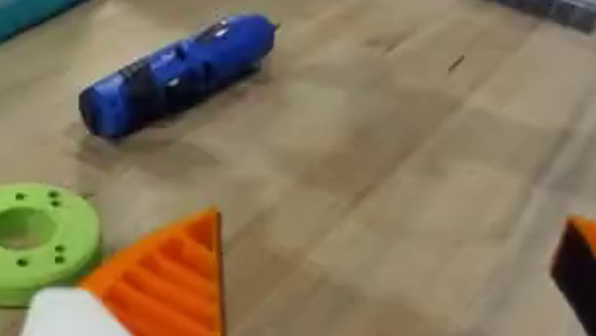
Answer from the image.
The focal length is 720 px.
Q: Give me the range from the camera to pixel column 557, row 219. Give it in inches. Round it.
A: about 20 inches
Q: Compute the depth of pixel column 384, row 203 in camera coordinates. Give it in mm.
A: about 495 millimetres
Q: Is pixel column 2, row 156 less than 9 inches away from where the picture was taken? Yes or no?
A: no
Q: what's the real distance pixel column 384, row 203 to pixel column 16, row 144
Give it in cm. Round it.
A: about 26 centimetres
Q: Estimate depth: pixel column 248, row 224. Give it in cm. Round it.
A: about 45 centimetres
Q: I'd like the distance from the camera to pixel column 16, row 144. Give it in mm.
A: about 481 millimetres
